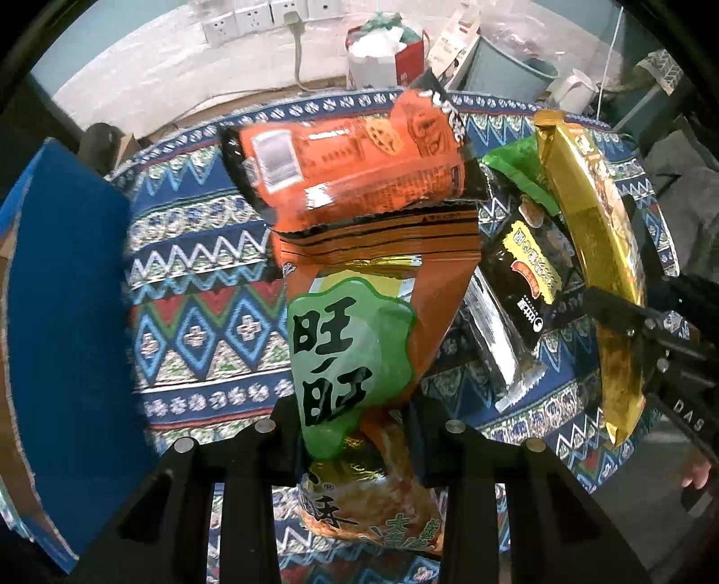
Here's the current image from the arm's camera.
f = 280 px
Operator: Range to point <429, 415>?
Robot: ~8.5 cm
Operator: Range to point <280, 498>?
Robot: ~14.2 cm
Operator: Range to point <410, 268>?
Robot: ~9.0 cm
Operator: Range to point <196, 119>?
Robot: ~61.2 cm
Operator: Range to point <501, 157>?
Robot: ~18.7 cm
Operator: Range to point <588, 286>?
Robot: ~11.9 cm
